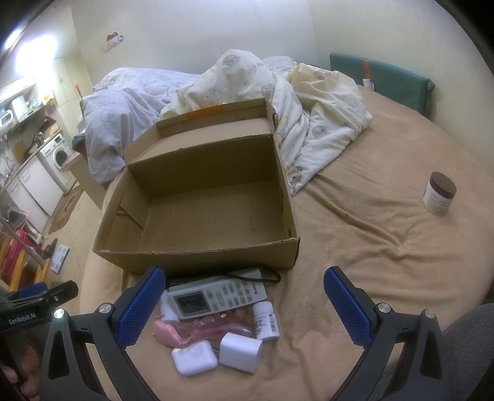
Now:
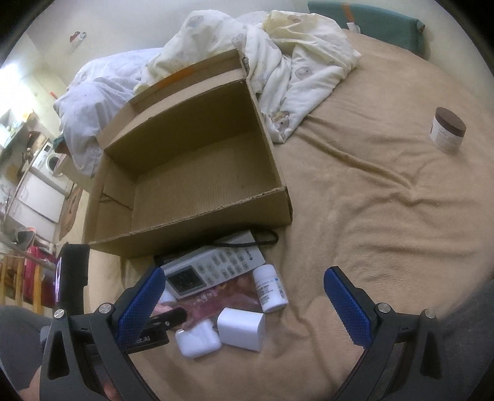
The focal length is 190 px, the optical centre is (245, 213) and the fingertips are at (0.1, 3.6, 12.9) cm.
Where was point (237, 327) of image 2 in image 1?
[238, 349]
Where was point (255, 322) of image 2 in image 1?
[255, 346]
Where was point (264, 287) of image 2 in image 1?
[258, 321]
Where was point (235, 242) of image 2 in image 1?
[246, 276]
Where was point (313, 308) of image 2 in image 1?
[305, 339]
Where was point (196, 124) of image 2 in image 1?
[220, 165]
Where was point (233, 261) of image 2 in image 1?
[240, 292]
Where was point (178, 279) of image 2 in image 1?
[186, 301]
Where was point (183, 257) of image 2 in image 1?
[195, 282]
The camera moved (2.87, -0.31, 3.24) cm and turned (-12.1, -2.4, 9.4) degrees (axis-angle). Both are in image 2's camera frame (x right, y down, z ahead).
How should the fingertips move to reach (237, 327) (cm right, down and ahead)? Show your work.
Match in image 1: (238, 349)
Lens distortion: too large to triangulate
Estimated depth ≈ 15.6 cm
Right of the camera ≈ -0.8 cm
Down from the camera ≈ 10.7 cm
From the fingertips = (right, down, depth) - fingertips = (-0.8, 10.7, 15.6) - (0.1, 3.6, 12.9) = (-0.9, 7.1, 2.7) cm
Between the fingers? no
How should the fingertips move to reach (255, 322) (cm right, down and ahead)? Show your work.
Match in image 1: (255, 346)
Lens distortion: too large to triangulate
Estimated depth ≈ 15.5 cm
Right of the camera ≈ 0.9 cm
Down from the camera ≈ 10.0 cm
From the fingertips = (right, down, depth) - fingertips = (0.9, 10.0, 15.5) - (0.1, 3.6, 12.9) = (0.8, 6.4, 2.6) cm
Between the fingers? no
